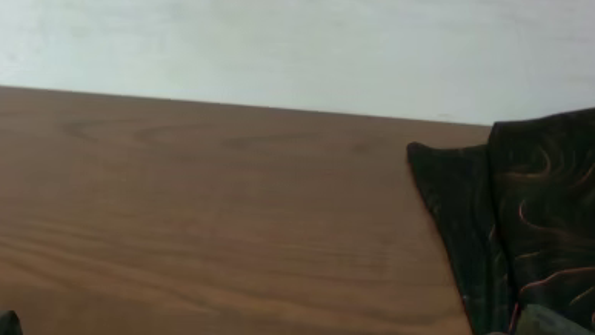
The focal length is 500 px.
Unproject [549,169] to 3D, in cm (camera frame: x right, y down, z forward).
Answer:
(22.6, 0.2, 46.2)

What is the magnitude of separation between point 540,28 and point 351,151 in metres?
0.232

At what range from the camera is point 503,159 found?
48.7cm

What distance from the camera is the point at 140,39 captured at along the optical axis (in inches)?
23.38

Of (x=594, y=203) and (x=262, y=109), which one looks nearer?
(x=594, y=203)

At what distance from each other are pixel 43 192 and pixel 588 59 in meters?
0.558

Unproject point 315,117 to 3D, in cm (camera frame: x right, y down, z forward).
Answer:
(2.1, -5.9, 59.8)

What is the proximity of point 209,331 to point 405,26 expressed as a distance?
0.386 meters

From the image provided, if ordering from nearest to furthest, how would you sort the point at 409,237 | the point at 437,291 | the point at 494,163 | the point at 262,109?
the point at 437,291 → the point at 409,237 → the point at 494,163 → the point at 262,109

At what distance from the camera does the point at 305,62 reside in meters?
0.579

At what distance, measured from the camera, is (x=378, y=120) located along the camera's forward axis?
596mm

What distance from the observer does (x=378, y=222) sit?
424mm

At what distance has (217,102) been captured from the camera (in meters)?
0.619

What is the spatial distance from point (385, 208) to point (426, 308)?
11.6cm

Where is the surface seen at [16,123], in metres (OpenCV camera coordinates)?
(-0.326, -0.051, 0.555)

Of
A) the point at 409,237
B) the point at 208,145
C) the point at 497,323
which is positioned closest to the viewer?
the point at 497,323

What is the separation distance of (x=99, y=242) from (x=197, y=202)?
91mm

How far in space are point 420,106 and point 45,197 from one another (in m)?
0.409

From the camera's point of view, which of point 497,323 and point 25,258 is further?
point 25,258

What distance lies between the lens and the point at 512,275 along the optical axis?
365mm

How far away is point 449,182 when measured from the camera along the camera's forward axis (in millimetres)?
474

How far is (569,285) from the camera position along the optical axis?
0.345m

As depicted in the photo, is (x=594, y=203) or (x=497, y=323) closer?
(x=497, y=323)
